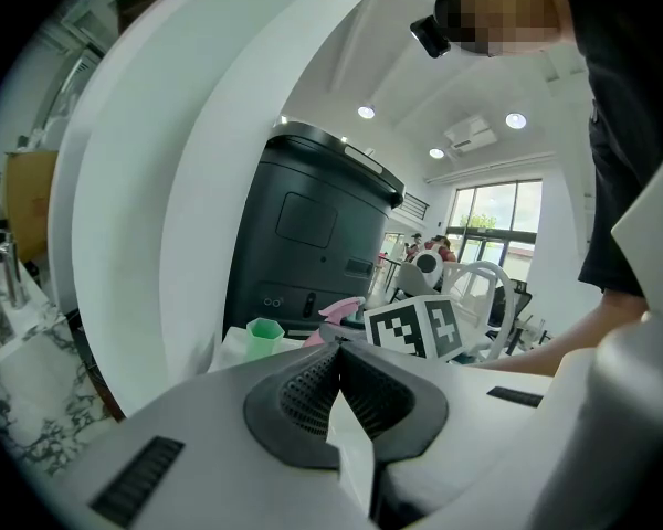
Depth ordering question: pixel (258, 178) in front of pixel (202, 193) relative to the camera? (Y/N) N
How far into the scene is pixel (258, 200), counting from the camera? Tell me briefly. Somewhere near 15.9 in.
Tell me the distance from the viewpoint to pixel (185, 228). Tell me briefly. 6.2 in, roughly.
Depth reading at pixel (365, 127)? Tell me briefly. 195.4 in, roughly.
